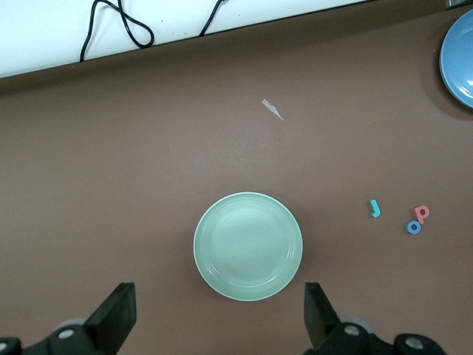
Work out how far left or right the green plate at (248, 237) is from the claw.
right: 28 mm
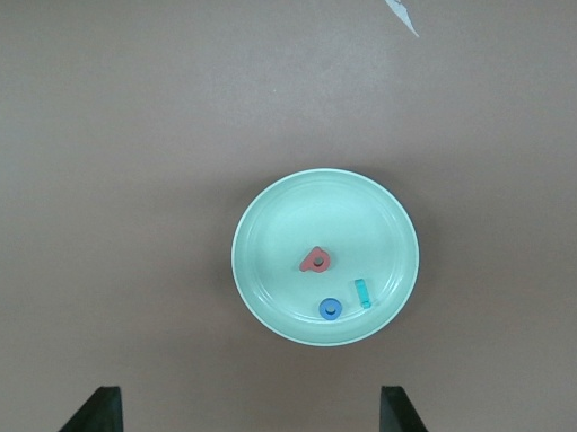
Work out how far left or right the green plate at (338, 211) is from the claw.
right: 72 mm
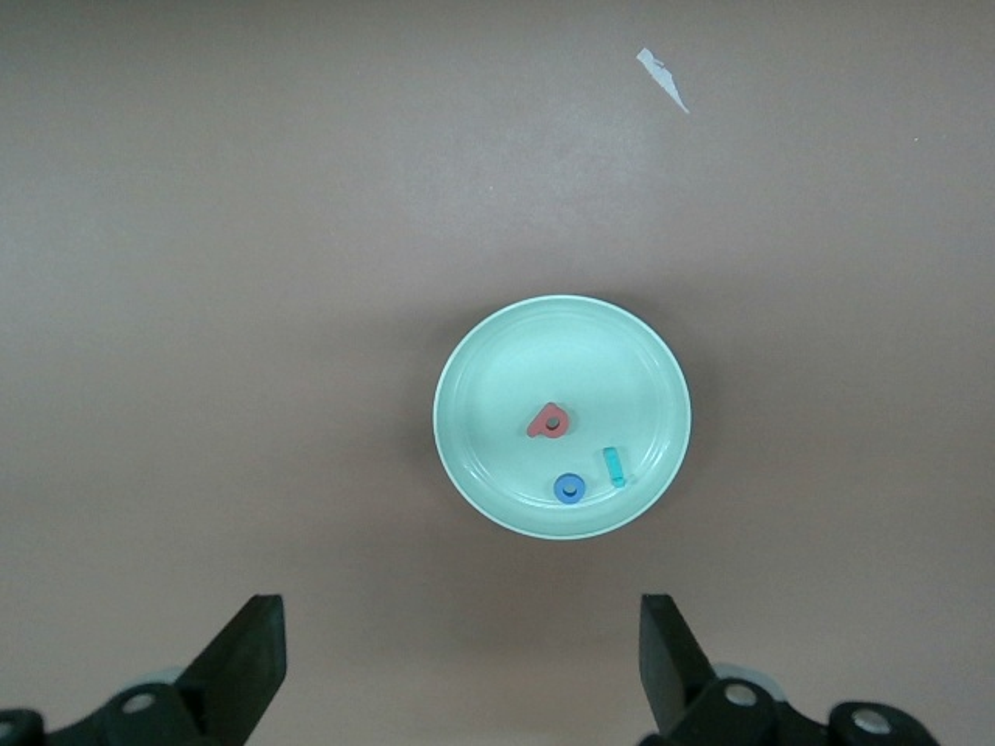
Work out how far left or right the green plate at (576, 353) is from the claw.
right: 68 mm
